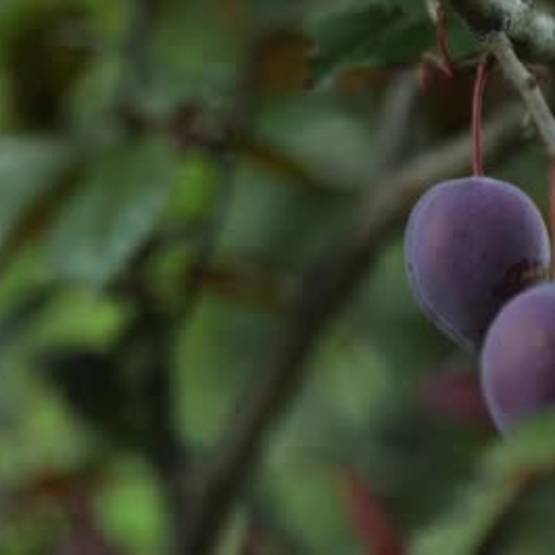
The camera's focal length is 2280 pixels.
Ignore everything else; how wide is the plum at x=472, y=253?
25 mm

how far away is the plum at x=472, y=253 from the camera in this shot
346 mm

